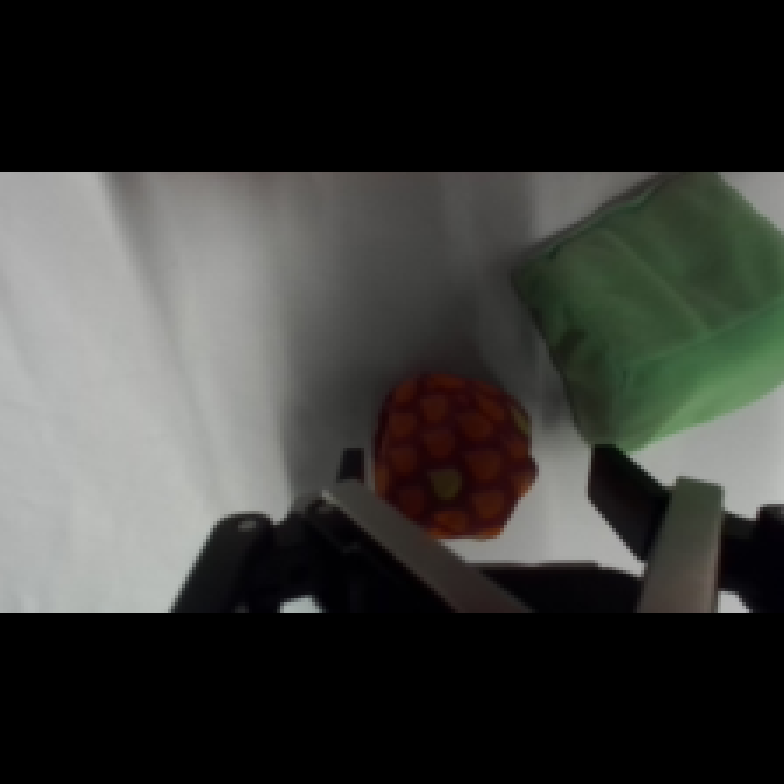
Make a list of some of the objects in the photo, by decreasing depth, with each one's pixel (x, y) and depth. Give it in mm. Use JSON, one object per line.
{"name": "green fabric cube", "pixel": [663, 313], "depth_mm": 148}
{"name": "orange patterned ball", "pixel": [453, 456], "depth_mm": 146}

